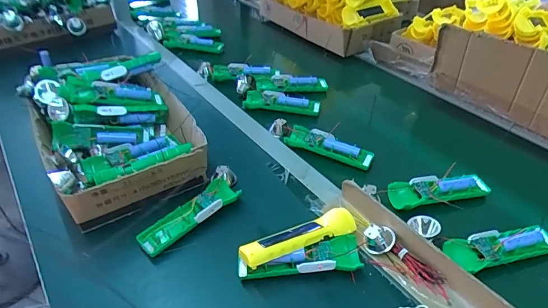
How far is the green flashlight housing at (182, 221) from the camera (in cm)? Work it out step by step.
Endpoints: (141, 248), (229, 186)
Actual size ≈ 16.4 cm
Size in the image = √((229 − 141)² + (248 − 186)²) = 108 px
Focal length ≈ 390 px
Distance from the camera = focal length × actual size / size in the image = 390 × 16.4 / 108 = 59.2 cm
